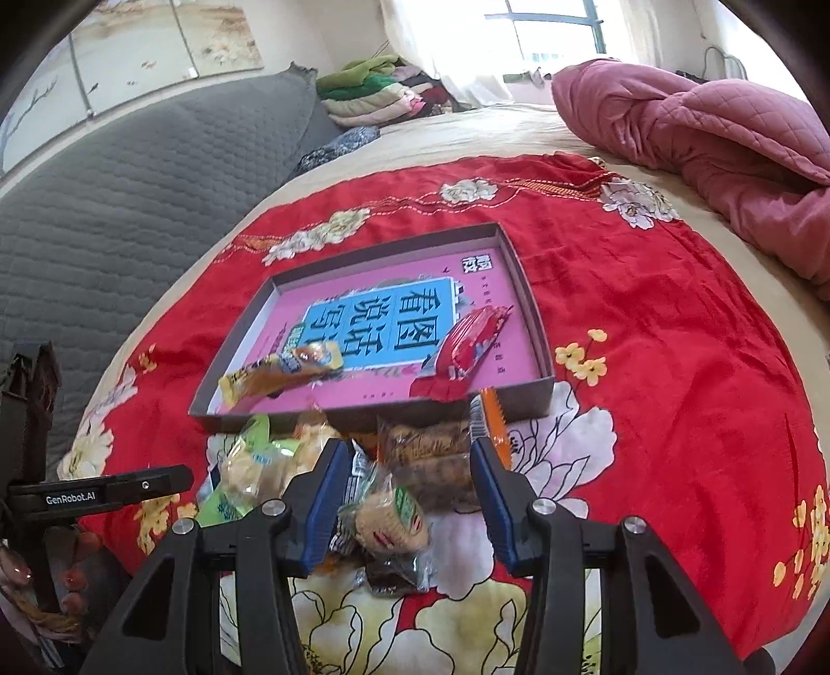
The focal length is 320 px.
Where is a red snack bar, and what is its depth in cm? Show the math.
Location: (442, 380)
Edges: (441, 341), (478, 361)
Apparent span = √((478 - 441)² + (361 - 341)²) = 42 px
Physical span ≈ 2.7 cm
Depth = focal length · physical span / apparent span = 320 · 2.7 / 42 = 20.6 cm
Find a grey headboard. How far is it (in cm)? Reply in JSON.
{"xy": [208, 172], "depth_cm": 72.8}
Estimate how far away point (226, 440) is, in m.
0.237
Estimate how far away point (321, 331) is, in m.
0.316
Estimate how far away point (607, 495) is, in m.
0.138
